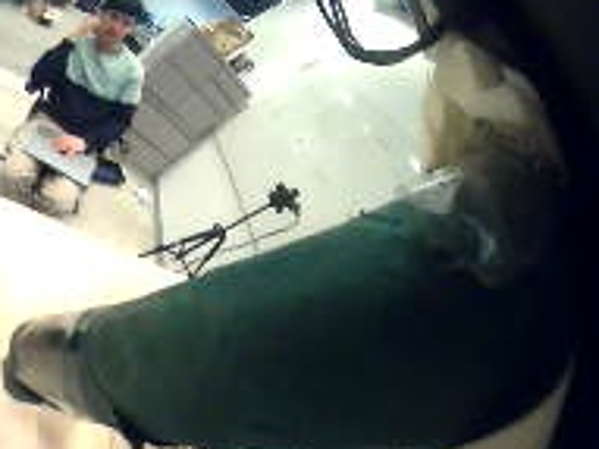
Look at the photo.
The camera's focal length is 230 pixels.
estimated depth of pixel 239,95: 82.9 in
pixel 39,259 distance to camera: 11.2 in
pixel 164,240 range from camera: 71.9 in
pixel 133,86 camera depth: 33.5 in
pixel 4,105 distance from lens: 30.1 in
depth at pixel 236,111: 87.3 in
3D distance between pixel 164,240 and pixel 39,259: 65.0 in
